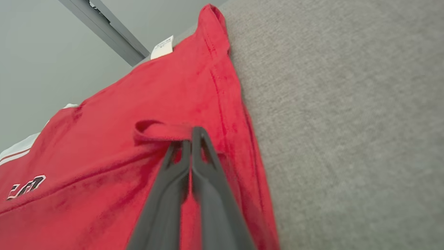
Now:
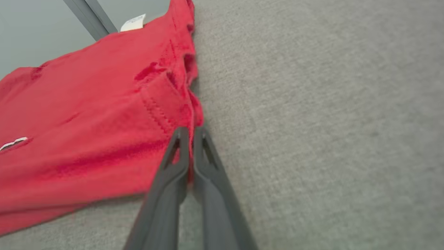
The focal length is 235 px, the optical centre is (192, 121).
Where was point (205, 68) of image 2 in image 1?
[252, 96]
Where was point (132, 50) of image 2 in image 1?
[166, 79]
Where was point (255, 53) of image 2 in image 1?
[312, 70]
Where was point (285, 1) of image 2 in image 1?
out of view
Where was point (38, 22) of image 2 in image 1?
[73, 55]
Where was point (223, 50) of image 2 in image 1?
[271, 71]
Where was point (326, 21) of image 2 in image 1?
[401, 16]
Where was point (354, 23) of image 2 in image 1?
[443, 15]
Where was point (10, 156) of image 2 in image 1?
[62, 214]
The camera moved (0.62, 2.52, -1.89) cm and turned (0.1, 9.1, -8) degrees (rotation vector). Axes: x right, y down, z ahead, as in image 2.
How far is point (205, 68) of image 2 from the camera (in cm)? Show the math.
In image 1: (252, 96)
Lens distortion: small
Corrected for the turn = (252, 96) rotated by (-0.1, -9.1, 8) degrees = (216, 103)
Disparity in y = 103 - 68 = 35 px
Pixels from centre = 103 - 121 = -18 px
Depth = (focal length × move down - pixels from centre × move ahead) / disparity = (235 × 2.52 - (-18) × (-1.89)) / 35 = (592.2 - 34.02) / 35 = 558.18 / 35 = 15.9 cm
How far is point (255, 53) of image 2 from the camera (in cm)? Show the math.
In image 1: (312, 70)
Lens distortion: small
Corrected for the turn = (312, 70) rotated by (-0.1, -9.1, 8) degrees = (274, 87)
Disparity in y = 87 - 53 = 34 px
Pixels from centre = 87 - 121 = -34 px
Depth = (focal length × move down - pixels from centre × move ahead) / disparity = (235 × 2.52 - (-34) × (-1.89)) / 34 = (592.2 - 64.26) / 34 = 527.94 / 34 = 15.5 cm
